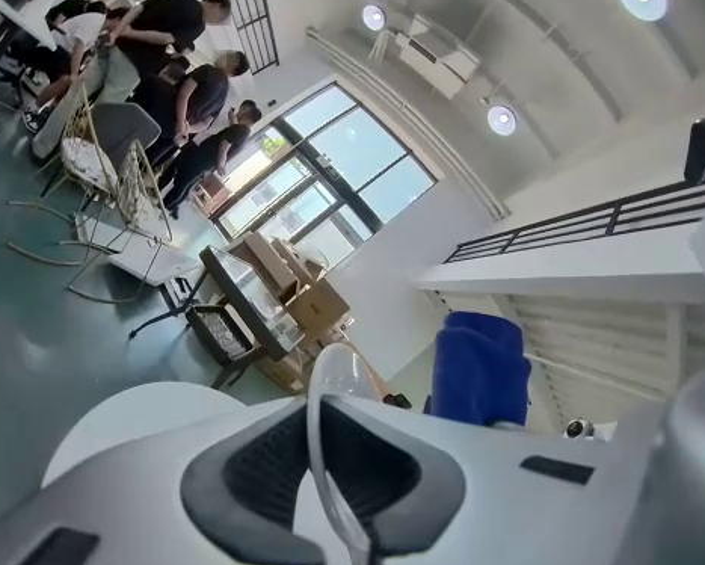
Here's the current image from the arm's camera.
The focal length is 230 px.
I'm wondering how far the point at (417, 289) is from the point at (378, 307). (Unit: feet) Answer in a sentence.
I get 2.8 feet.
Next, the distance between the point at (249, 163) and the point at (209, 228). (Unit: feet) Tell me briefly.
About 5.9 feet apart.
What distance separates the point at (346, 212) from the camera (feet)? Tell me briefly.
Around 15.0 feet.
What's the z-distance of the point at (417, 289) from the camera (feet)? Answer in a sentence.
It's 14.7 feet away.
